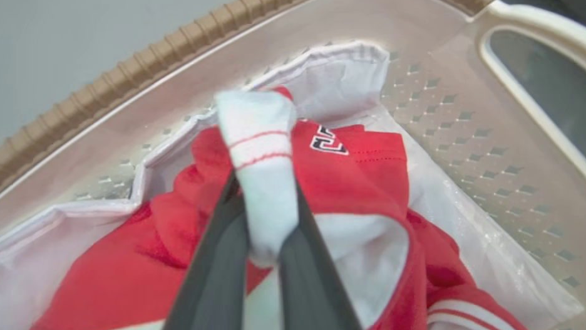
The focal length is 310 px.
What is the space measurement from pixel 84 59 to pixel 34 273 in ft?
0.66

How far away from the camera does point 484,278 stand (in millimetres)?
200

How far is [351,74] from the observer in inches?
7.16

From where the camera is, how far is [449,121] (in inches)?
7.34

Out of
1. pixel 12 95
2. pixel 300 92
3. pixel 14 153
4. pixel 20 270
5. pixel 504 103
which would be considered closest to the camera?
pixel 14 153

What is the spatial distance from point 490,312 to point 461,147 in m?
0.09

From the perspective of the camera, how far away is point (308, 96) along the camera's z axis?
0.19 metres

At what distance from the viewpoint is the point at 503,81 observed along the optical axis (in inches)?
5.83

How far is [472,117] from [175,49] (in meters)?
0.16

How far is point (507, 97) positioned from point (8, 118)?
0.35 m

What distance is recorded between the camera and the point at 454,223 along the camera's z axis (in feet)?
0.68

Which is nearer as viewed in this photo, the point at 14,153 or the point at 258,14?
the point at 14,153

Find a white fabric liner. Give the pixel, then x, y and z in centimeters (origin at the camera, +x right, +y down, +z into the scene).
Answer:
[335,74], at (2.5, -5.4, 18.2)

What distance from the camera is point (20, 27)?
0.24 m

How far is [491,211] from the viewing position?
199 mm

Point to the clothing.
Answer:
[354,168]

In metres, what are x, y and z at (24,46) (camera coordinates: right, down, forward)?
(-0.244, -0.107, 0.236)

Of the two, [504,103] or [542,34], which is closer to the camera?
[542,34]

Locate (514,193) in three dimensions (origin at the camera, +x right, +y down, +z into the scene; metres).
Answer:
(0.121, 0.015, 0.182)
